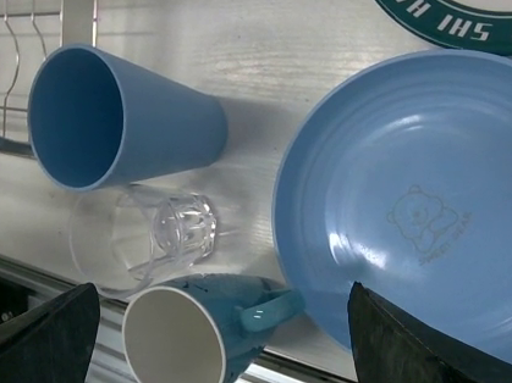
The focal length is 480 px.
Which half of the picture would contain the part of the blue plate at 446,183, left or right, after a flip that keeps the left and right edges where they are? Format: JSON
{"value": "right"}

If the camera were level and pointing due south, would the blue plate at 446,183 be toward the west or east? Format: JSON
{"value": "west"}

